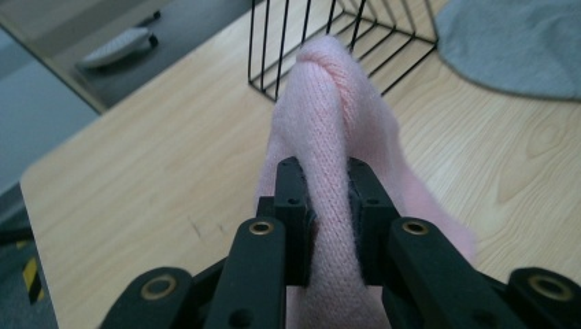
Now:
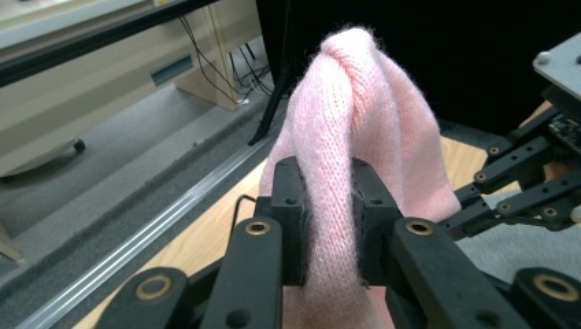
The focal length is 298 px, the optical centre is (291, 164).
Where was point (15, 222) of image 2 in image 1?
[112, 101]
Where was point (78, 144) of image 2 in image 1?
[152, 38]
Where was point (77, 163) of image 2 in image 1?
[153, 55]
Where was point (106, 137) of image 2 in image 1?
[175, 32]
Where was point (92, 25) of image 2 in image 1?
out of view
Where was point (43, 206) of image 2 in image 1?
[130, 89]
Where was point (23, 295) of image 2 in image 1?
hidden
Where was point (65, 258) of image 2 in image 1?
hidden
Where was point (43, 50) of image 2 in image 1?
out of view
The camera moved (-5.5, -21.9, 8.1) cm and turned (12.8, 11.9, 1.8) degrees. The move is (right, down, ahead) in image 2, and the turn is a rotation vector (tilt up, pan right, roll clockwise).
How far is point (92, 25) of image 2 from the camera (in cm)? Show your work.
In image 1: out of view, so can't triangulate
Depth by eye ≈ 100.2 cm
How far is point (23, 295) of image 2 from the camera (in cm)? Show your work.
In image 1: hidden, so can't triangulate
Depth by eye ≈ 102.5 cm
